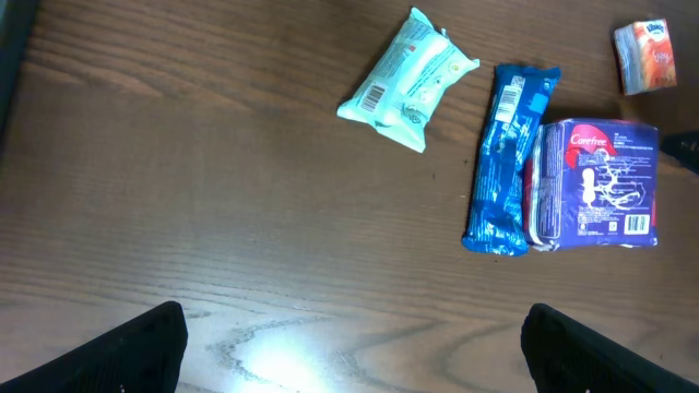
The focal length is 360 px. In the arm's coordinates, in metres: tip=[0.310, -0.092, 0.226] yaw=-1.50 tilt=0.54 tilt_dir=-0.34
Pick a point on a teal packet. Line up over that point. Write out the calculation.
Teal packet: pixel (421, 66)
Spot straight below the gripper: (291, 241)
Error right in the picture ~ 0.110 m
Error up in the picture ~ 0.160 m
Picture right, in the arm's axes = (cos(yaw), sin(yaw)) = (cos(-1.50), sin(-1.50)) = (0.071, -0.997)
Picture up, in the arm's axes = (-sin(yaw), cos(yaw)) = (0.997, 0.071)
Move = error right * picture right + error up * picture up = 0.110 * (0.071, -0.997) + 0.160 * (0.997, 0.071) = (0.167, -0.098) m
Goal = tip + move = (0.310, -0.092) + (0.167, -0.098) = (0.477, -0.190) m
Length of the move = sqrt(0.167**2 + (-0.098)**2) = 0.194 m
Lined up to begin with (within 0.02 m)? 0.194 >= 0.02, so no
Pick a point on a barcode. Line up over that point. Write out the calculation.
Barcode: pixel (372, 98)
Spot straight below the gripper: (291, 241)
Error right in the picture ~ 0.066 m
Error up in the picture ~ 0.128 m
Picture right, in the arm's axes = (cos(yaw), sin(yaw)) = (cos(-1.50), sin(-1.50)) = (0.071, -0.997)
Picture up, in the arm's axes = (-sin(yaw), cos(yaw)) = (0.997, 0.071)
Move = error right * picture right + error up * picture up = 0.066 * (0.071, -0.997) + 0.128 * (0.997, 0.071) = (0.132, -0.057) m
Goal = tip + move = (0.310, -0.092) + (0.132, -0.057) = (0.442, -0.149) m
Length of the move = sqrt(0.132**2 + (-0.057)**2) = 0.144 m
Lined up to begin with (within 0.02 m)? 0.144 >= 0.02, so no
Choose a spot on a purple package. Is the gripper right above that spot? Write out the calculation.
Purple package: pixel (591, 169)
Spot straight below the gripper: (291, 241)
Error right in the picture ~ 0.269 m
Error up in the picture ~ 0.070 m
Picture right, in the arm's axes = (cos(yaw), sin(yaw)) = (cos(-1.50), sin(-1.50)) = (0.071, -0.997)
Picture up, in the arm's axes = (-sin(yaw), cos(yaw)) = (0.997, 0.071)
Move = error right * picture right + error up * picture up = 0.269 * (0.071, -0.997) + 0.070 * (0.997, 0.071) = (0.089, -0.263) m
Goal = tip + move = (0.310, -0.092) + (0.089, -0.263) = (0.399, -0.355) m
Length of the move = sqrt(0.089**2 + (-0.263)**2) = 0.278 m
Lined up (within 0.02 m)? 0.278 >= 0.02, so no
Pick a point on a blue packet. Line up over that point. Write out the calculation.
Blue packet: pixel (525, 83)
Spot straight below the gripper: (291, 241)
Error right in the picture ~ 0.220 m
Error up in the picture ~ 0.155 m
Picture right, in the arm's axes = (cos(yaw), sin(yaw)) = (cos(-1.50), sin(-1.50)) = (0.071, -0.997)
Picture up, in the arm's axes = (-sin(yaw), cos(yaw)) = (0.997, 0.071)
Move = error right * picture right + error up * picture up = 0.220 * (0.071, -0.997) + 0.155 * (0.997, 0.071) = (0.170, -0.208) m
Goal = tip + move = (0.310, -0.092) + (0.170, -0.208) = (0.480, -0.300) m
Length of the move = sqrt(0.170**2 + (-0.208)**2) = 0.269 m
Lined up to begin with (within 0.02 m)? 0.269 >= 0.02, so no
